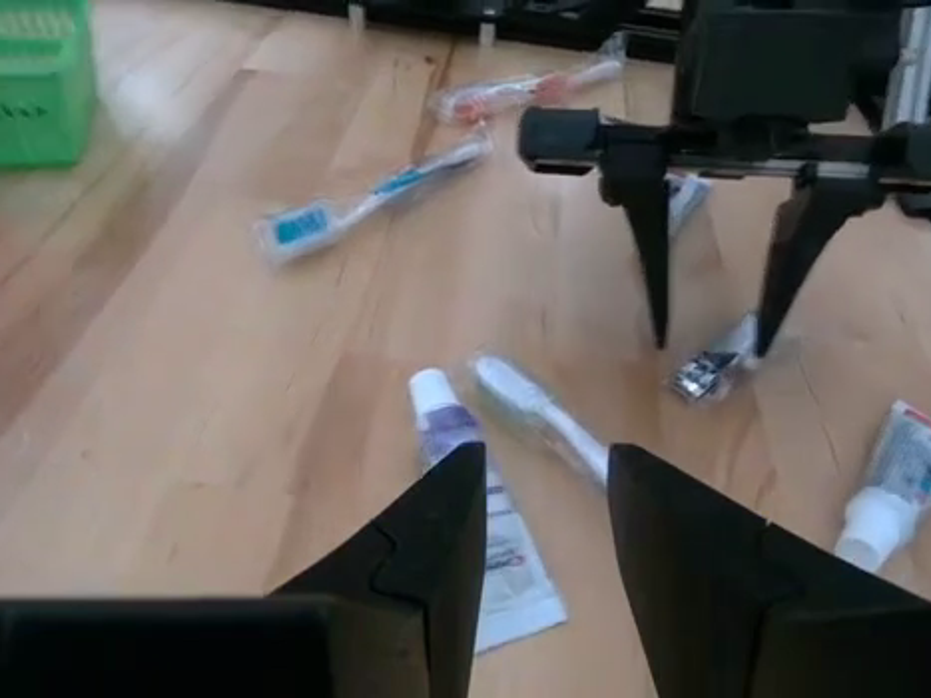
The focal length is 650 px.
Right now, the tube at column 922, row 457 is 225 millimetres from the gripper tips.
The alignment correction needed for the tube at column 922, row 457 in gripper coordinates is 165 millimetres right and 69 millimetres down.
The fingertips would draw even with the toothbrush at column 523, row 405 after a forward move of 135 millimetres.
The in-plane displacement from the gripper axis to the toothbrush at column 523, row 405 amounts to 2 millimetres right and 46 millimetres down.
